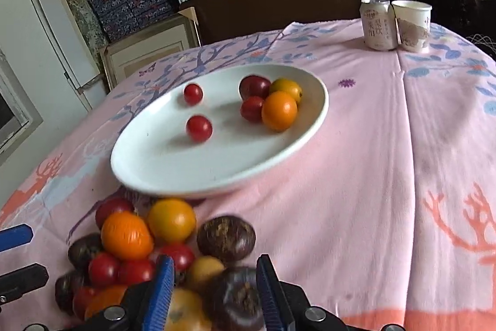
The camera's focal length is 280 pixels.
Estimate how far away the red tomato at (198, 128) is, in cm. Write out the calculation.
True size ≈ 3.1 cm
Opposite edges: (190, 117), (207, 139)
Size in the image = √((207 - 190)² + (139 - 117)²) = 28 px
Distance = focal length × true size / size in the image = 280 × 3.1 / 28 = 31.0 cm
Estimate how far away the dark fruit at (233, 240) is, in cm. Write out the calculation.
True size ≈ 4.1 cm
Opposite edges: (200, 227), (253, 248)
Size in the image = √((253 - 200)² + (248 - 227)²) = 57 px
Distance = focal length × true size / size in the image = 280 × 4.1 / 57 = 20.1 cm
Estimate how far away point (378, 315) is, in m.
0.13
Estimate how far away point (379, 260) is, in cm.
14.9
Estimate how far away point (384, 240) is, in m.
0.16
